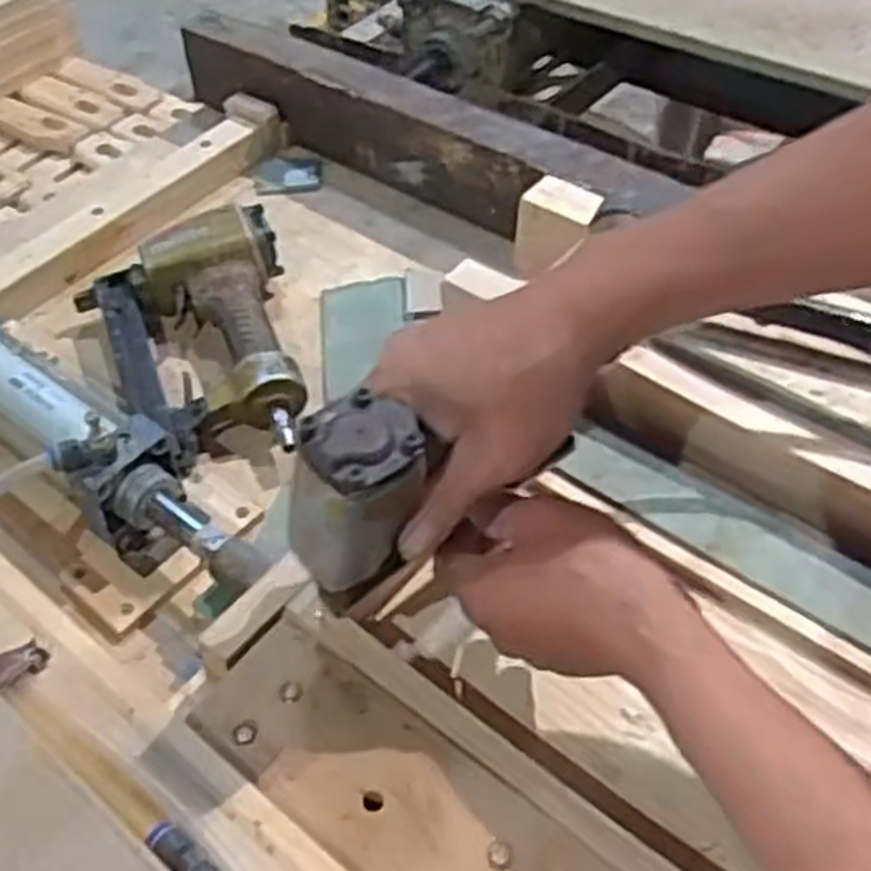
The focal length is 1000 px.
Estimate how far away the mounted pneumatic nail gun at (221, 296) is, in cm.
73.7
